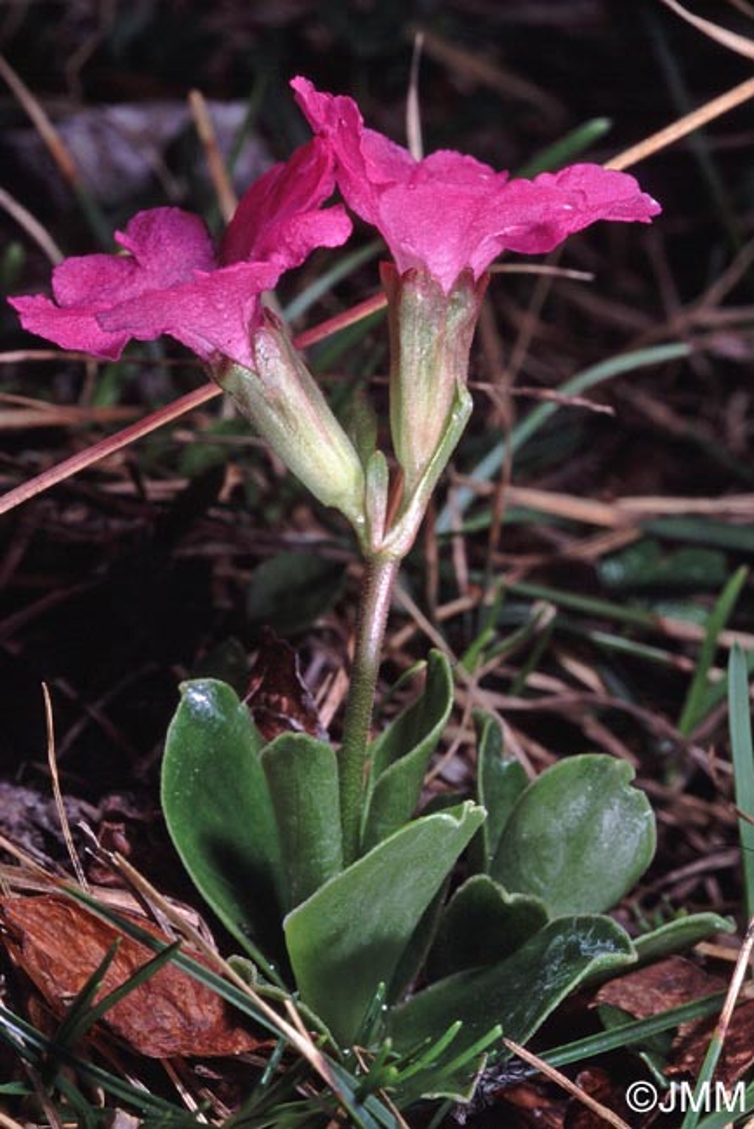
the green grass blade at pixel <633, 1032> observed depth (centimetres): 15.5
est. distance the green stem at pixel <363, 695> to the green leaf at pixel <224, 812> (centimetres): 1.6
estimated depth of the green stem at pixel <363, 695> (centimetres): 15.4
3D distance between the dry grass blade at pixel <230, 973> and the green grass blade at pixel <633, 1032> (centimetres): 3.3
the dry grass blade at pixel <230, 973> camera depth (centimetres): 14.8
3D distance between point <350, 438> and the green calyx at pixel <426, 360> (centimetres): 1.0
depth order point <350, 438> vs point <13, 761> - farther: point <13, 761>
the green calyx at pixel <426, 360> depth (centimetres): 15.0
